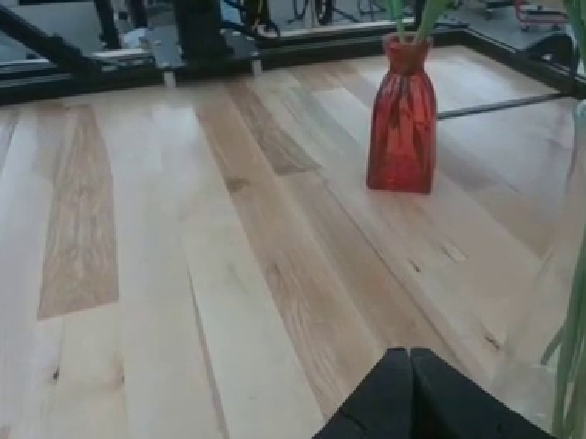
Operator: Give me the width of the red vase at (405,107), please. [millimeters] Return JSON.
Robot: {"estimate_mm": 46}
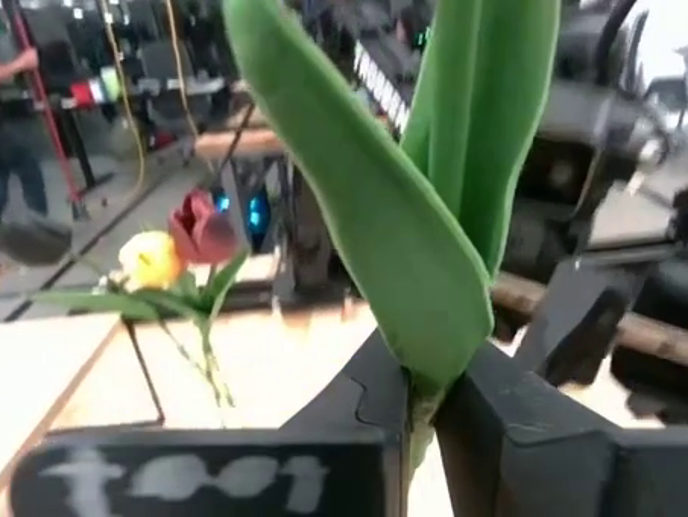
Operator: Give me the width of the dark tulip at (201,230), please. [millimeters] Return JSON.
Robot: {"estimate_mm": 33}
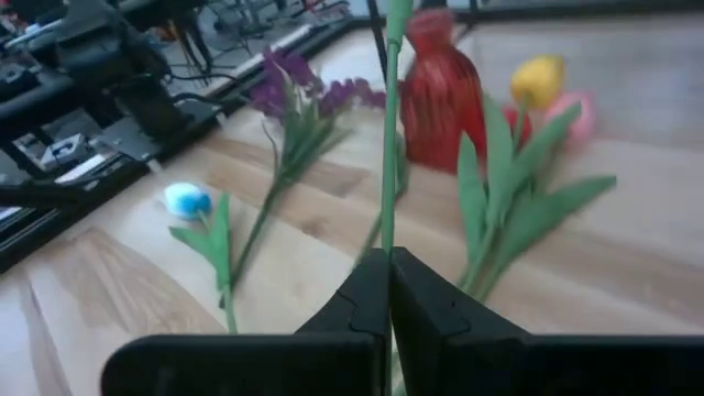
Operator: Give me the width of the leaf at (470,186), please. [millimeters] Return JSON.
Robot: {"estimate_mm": 17}
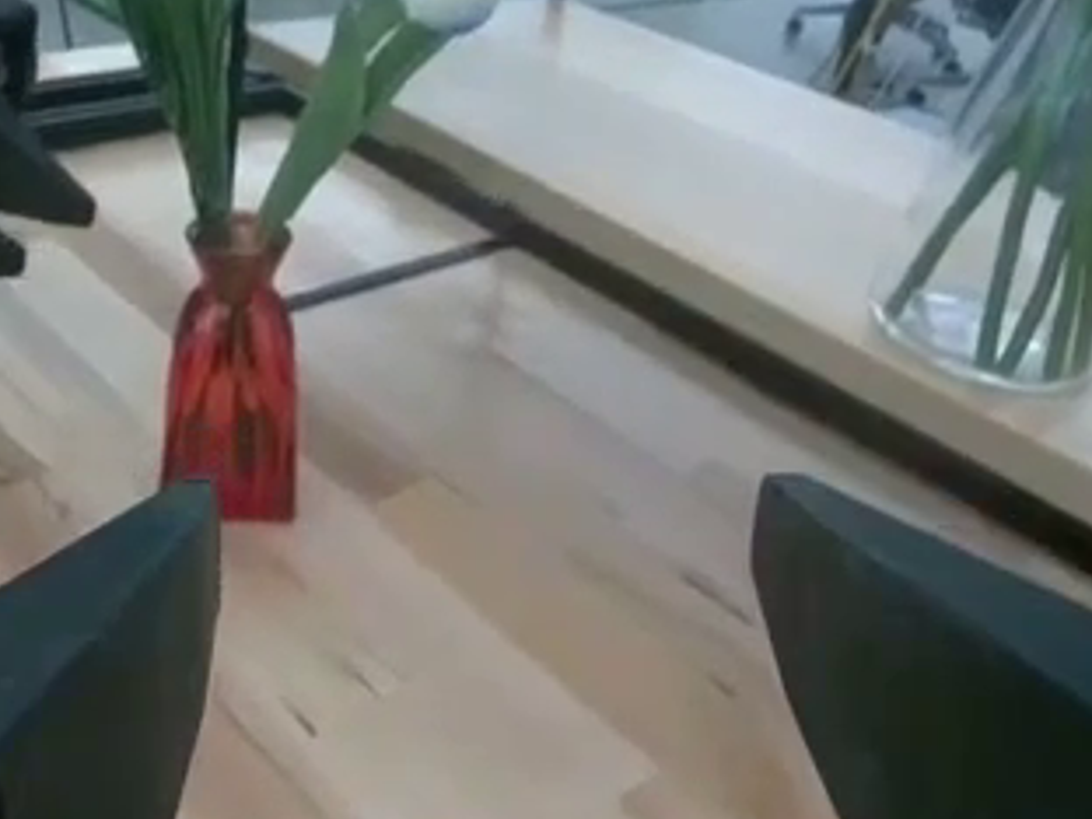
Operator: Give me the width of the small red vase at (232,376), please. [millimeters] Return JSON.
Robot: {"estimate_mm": 44}
